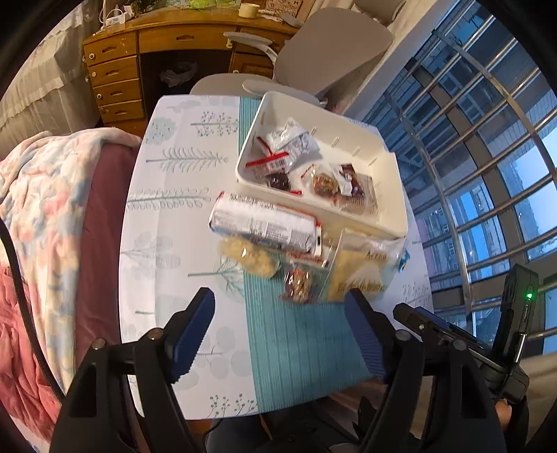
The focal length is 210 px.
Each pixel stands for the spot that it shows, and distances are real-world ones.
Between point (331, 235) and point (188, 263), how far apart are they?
0.231 m

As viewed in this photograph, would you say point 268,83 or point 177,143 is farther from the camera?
point 268,83

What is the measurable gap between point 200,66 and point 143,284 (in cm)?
151.9

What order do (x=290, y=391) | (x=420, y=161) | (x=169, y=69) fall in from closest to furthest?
(x=290, y=391), (x=420, y=161), (x=169, y=69)

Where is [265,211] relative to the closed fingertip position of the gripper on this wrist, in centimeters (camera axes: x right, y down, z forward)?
(-1.6, -6.9, 16.2)

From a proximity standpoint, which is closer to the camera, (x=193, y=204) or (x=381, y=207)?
(x=193, y=204)

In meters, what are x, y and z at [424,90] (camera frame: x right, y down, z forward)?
(0.508, -0.505, 0.473)

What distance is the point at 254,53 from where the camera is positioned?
2.482ft

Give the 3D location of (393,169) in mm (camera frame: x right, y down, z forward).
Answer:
(258, -149, 412)

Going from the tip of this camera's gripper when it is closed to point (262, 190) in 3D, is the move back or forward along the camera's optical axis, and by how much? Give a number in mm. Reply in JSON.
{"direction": "forward", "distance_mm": 154}

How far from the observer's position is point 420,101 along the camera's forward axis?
0.519 m

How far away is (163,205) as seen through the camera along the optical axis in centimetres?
30.7

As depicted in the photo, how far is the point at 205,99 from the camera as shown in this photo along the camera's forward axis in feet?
1.345

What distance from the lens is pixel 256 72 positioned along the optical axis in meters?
0.871

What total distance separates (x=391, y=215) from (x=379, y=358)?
387 mm

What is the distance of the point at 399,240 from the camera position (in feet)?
1.095

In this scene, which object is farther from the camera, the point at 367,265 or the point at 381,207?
the point at 381,207

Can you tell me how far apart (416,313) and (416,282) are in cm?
32.6

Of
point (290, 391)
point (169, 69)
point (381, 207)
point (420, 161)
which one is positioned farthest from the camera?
point (169, 69)

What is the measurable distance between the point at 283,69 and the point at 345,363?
1.033 meters

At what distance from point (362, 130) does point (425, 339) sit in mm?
429

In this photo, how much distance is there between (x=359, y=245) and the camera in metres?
0.307

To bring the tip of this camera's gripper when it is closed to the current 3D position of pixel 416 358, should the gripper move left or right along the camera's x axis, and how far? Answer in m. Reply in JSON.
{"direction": "right", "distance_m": 0.056}

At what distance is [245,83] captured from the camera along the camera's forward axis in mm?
430

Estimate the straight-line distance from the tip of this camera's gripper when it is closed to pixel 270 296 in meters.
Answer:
0.190

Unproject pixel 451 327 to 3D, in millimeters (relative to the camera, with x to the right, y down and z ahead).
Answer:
(144, 75, 121)

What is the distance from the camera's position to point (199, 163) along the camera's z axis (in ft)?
1.150
